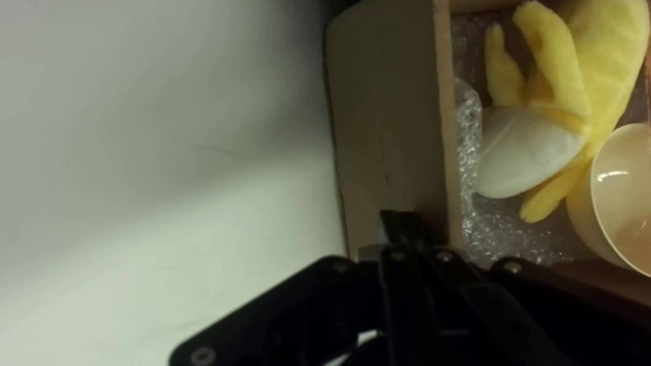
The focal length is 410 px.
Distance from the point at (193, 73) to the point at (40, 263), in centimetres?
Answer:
around 12.6 centimetres
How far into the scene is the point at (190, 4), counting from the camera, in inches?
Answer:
around 8.2 inches
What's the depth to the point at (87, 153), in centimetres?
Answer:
around 20.7 centimetres
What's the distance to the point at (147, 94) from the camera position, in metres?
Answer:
around 0.211 metres
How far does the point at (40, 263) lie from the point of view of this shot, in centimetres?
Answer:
around 21.1 centimetres
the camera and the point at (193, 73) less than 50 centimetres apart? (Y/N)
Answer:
Y
